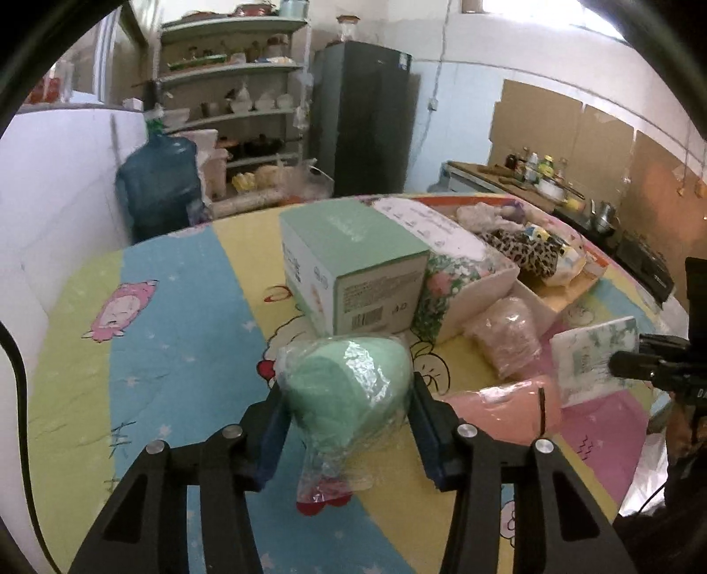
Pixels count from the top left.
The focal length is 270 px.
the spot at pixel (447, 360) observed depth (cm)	17.6
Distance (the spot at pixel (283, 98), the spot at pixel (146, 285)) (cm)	185.1
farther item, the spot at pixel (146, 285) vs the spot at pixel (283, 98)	spot at pixel (283, 98)
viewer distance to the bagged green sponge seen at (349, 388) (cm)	8.7
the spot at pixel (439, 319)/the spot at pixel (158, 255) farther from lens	spot at pixel (158, 255)
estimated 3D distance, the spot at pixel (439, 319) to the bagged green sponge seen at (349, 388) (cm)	9.9
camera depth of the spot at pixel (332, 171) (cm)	176.7
